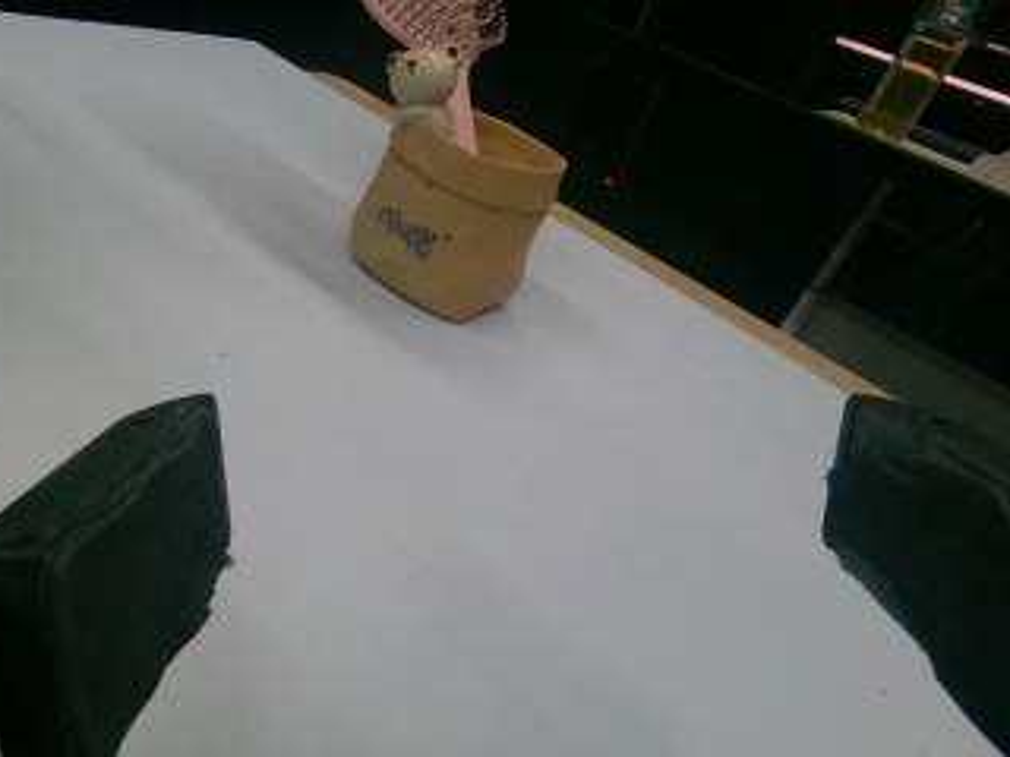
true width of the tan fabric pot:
3 inches.
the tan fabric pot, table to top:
3 inches.
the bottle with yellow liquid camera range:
40 inches.
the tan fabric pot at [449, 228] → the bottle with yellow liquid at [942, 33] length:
44 inches.
